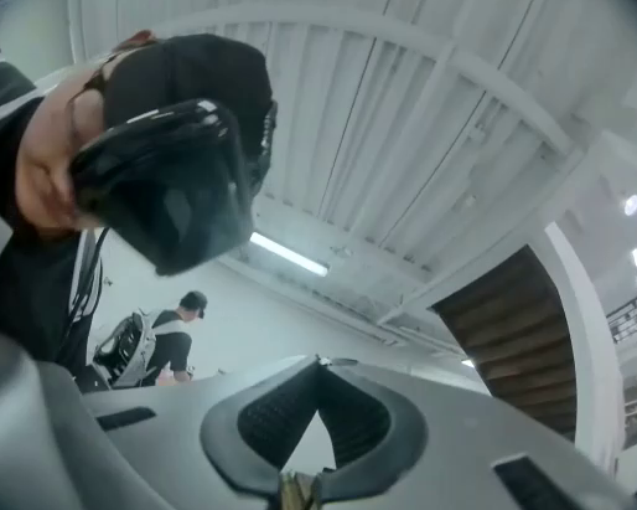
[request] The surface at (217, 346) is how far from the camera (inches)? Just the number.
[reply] 88.2
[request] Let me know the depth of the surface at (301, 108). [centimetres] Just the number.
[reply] 128.6
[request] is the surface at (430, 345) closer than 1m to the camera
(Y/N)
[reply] N
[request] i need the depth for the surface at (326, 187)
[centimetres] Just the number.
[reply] 179.9
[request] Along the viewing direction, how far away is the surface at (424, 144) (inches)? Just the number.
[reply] 46.6
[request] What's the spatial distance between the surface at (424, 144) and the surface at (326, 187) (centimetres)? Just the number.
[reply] 94.1
